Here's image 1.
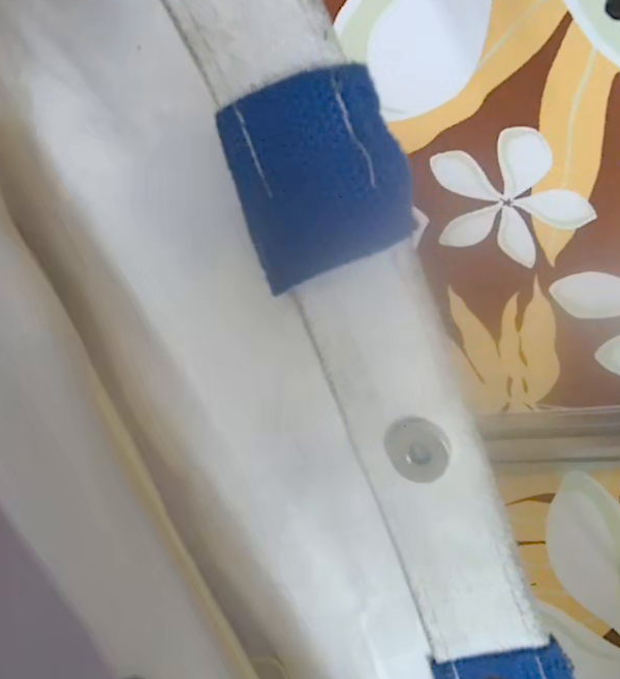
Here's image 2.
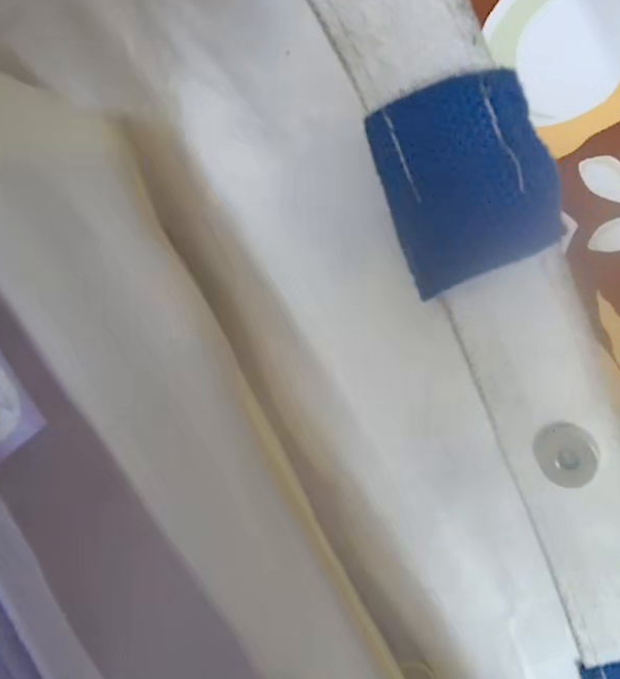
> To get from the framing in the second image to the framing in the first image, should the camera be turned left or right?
right
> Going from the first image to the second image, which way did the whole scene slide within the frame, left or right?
right
